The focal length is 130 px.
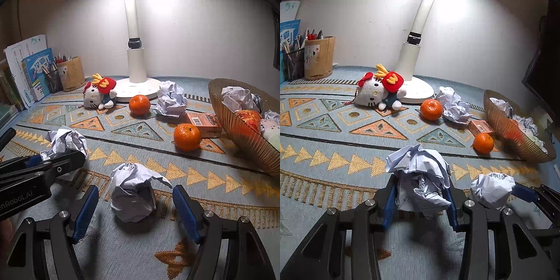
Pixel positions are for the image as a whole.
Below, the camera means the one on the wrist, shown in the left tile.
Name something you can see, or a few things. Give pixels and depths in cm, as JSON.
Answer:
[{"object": "orange box", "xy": [204, 121], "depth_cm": 19.7}, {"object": "ribbed brown bowl", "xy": [241, 131], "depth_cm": 11.9}, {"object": "Hello Kitty plush", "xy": [98, 97], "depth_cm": 26.8}]

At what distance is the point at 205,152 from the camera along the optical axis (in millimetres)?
176

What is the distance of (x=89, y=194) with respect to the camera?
90mm

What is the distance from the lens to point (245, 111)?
163 mm

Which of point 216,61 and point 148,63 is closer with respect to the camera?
point 216,61

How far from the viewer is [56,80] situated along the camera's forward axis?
430mm

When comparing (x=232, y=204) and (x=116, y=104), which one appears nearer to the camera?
(x=232, y=204)

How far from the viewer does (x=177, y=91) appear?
0.832 ft

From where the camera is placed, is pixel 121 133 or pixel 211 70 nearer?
pixel 121 133

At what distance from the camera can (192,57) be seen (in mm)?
316

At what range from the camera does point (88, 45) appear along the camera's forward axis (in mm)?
372

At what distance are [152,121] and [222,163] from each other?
13.8cm

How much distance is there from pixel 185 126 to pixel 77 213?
156 millimetres

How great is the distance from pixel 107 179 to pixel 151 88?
24.3cm

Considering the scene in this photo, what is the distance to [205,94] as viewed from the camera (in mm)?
323

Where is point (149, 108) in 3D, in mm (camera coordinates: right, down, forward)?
(17, -58, 239)

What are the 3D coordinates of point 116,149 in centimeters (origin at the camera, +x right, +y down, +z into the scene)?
(-3.4, 1.4, 18.9)
